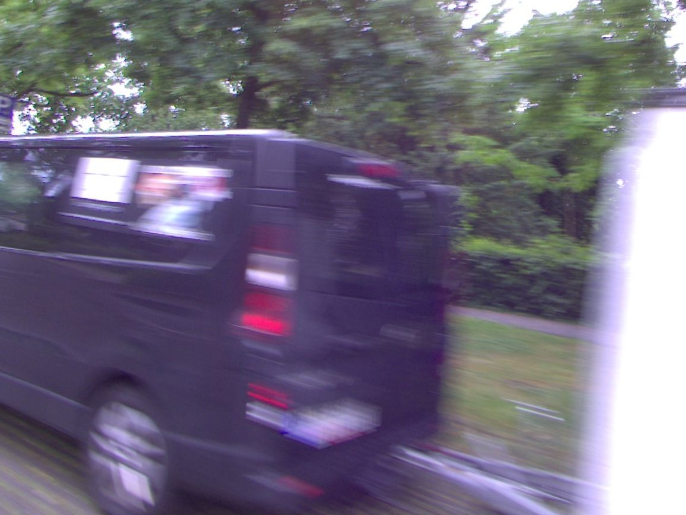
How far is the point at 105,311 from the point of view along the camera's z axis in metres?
3.10

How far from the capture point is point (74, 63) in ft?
30.0

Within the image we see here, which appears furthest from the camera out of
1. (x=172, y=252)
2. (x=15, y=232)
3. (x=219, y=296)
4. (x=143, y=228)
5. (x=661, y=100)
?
(x=15, y=232)

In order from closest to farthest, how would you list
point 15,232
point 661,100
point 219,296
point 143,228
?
1. point 661,100
2. point 219,296
3. point 143,228
4. point 15,232

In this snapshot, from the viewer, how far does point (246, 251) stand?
255 cm

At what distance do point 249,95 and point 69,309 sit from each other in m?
7.87

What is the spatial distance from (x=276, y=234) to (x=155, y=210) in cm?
78

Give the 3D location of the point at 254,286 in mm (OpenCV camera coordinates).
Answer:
(-367, 118, 2551)

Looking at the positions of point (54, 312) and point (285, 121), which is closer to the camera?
point (54, 312)

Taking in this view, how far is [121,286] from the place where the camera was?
3076 millimetres

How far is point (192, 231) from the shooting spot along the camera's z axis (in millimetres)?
2812

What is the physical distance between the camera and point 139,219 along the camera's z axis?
3085 millimetres

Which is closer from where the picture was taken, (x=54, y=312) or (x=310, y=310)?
(x=310, y=310)

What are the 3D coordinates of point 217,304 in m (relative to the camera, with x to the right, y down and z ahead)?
(-0.53, 0.19, 2.65)

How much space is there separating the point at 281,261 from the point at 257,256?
0.11 meters

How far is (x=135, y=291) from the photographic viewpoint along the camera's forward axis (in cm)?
294

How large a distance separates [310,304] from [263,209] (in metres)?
0.45

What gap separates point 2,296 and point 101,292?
40.7 inches

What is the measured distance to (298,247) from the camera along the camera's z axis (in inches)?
105

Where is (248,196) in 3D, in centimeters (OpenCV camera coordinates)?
(-39, -25, 257)

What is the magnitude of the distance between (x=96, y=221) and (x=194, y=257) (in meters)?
0.78

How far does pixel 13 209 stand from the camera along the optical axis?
3916mm

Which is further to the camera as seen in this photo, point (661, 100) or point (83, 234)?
point (83, 234)
